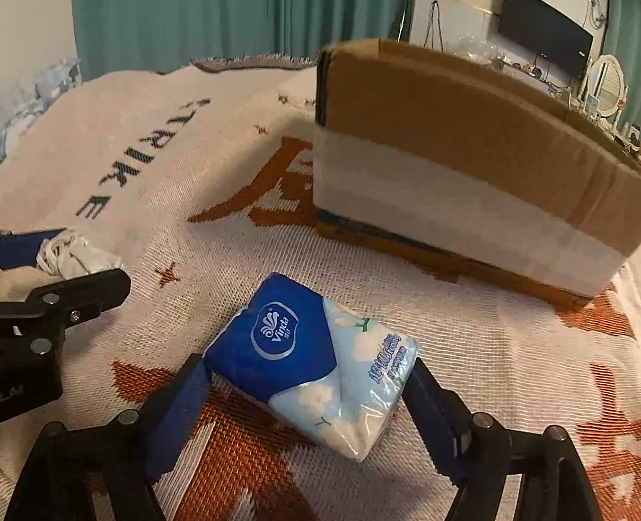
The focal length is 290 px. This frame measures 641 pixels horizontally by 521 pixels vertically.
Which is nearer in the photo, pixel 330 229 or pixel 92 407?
pixel 92 407

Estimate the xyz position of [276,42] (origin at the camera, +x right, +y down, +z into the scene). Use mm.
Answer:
(-289, -1556, 1632)

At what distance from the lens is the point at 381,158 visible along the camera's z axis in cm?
12.8

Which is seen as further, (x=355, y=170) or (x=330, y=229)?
(x=330, y=229)

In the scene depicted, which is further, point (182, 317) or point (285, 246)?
point (285, 246)

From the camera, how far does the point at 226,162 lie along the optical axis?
23.5 centimetres

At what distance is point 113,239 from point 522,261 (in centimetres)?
27.8

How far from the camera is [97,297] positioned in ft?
0.311

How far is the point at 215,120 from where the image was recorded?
0.284 meters

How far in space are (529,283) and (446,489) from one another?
0.127 meters

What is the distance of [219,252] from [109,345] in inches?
3.53

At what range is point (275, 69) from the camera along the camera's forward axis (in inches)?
15.84

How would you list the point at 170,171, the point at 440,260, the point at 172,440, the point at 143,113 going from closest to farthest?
the point at 172,440 → the point at 440,260 → the point at 170,171 → the point at 143,113

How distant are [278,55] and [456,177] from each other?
1.655 ft

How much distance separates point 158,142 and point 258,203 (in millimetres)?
178

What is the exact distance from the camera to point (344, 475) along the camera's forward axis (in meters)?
0.095

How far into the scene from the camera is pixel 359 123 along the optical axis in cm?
12.0

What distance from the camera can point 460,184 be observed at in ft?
0.397

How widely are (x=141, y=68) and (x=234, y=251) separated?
3.568 ft

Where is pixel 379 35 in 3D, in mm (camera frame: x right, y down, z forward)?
(422, -1545, 1530)

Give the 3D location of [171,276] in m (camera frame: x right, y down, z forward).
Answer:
(-0.092, 0.009, 0.164)

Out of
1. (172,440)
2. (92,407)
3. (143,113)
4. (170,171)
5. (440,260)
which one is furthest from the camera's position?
(143,113)

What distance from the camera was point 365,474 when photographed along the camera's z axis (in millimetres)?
94
